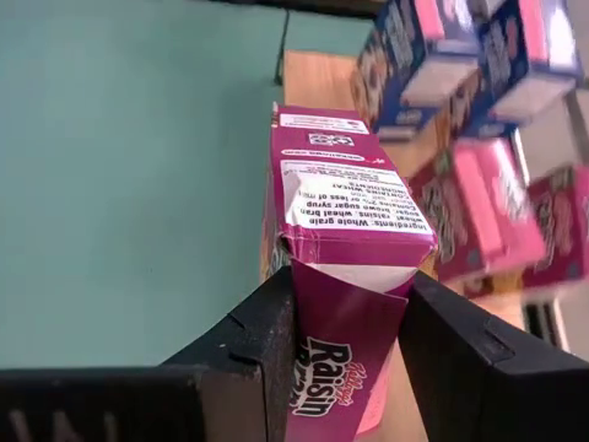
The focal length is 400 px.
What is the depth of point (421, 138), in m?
0.36
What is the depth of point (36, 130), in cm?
33.4
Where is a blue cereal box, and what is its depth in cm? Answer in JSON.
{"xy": [529, 74], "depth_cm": 25.7}
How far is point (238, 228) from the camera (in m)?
0.35
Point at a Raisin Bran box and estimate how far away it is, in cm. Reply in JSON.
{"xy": [583, 195], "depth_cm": 22.9}
